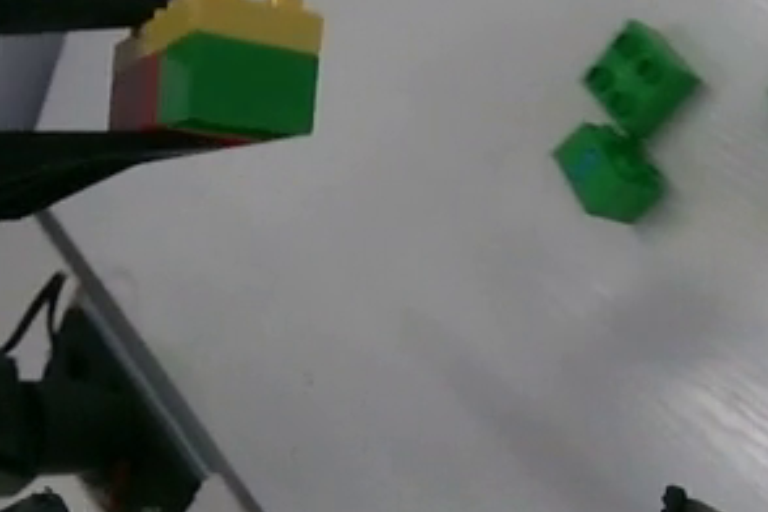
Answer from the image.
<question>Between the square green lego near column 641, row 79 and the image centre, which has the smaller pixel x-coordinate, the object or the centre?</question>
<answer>the centre</answer>
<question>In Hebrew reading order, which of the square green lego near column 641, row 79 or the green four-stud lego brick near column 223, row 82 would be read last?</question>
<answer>the green four-stud lego brick</answer>
